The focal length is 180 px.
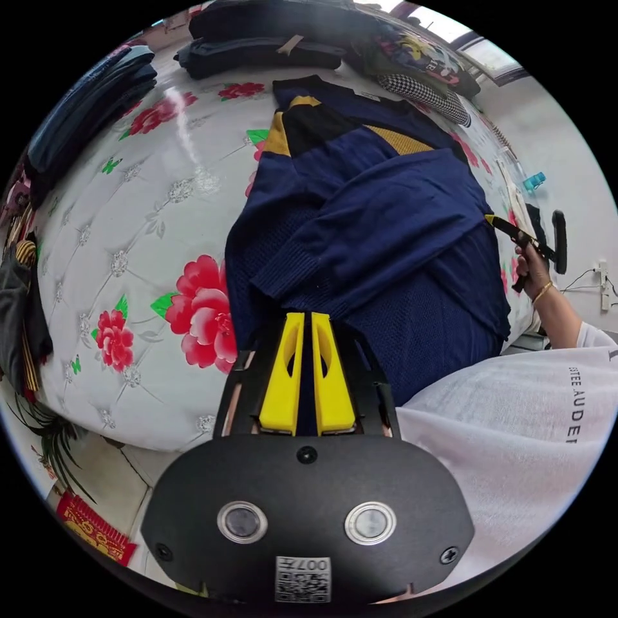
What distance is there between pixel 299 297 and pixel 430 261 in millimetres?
215

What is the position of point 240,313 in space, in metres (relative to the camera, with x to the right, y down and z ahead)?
(-0.080, -0.001, 0.195)

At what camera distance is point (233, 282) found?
193 mm

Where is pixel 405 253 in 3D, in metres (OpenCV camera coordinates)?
(0.133, -0.086, 0.228)

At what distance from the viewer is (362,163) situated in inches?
8.24

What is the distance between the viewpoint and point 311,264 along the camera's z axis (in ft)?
0.624

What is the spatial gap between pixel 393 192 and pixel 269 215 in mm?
186

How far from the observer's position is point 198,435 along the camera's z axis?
190 millimetres

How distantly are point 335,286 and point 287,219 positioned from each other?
0.323ft

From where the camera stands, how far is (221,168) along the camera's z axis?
0.184 m

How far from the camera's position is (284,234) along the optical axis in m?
0.198

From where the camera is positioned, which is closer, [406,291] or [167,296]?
[167,296]

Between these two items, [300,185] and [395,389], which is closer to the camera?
[300,185]

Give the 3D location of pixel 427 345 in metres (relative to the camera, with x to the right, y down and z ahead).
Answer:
(0.185, 0.050, 0.253)

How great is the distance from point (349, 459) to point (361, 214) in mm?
239

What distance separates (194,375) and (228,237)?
0.172m

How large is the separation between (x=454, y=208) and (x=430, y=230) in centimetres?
11.1

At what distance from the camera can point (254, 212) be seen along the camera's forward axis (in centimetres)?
17.9

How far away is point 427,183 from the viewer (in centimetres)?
23.7

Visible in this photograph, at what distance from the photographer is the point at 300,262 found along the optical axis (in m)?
0.188

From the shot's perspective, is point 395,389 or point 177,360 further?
point 395,389
